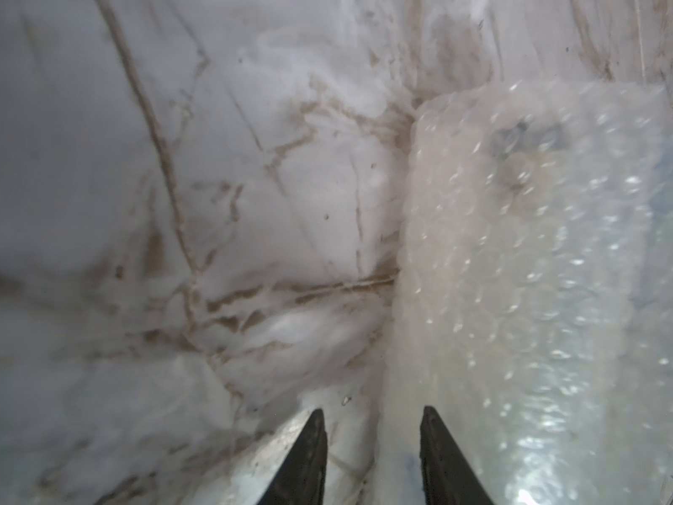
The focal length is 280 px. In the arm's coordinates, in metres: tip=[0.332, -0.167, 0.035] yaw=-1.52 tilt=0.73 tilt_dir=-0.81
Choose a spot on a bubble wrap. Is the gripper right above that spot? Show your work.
Bubble wrap: at (566, 204)
Going straight down, the gripper lands at: (343, 397)
Gap right in the image ≈ 0.048 m
Gap up in the image ≈ 0.068 m
Image right, in the arm's axes = (cos(yaw), sin(yaw)) = (cos(-1.52), sin(-1.52)) = (0.051, -0.999)
Image up, in the arm's axes = (-sin(yaw), cos(yaw)) = (0.999, 0.051)
Move = gap right × image right + gap up × image up = 0.048 × (0.051, -0.999) + 0.068 × (0.999, 0.051) = (0.070, -0.044) m
Goal = tip + move = (0.332, -0.167) + (0.070, -0.044) = (0.402, -0.211) m
Distance to move = √(0.070² + (-0.044)²) = 0.083 m
Lined up (within 0.02 m)? 0.083 ≥ 0.02, so no
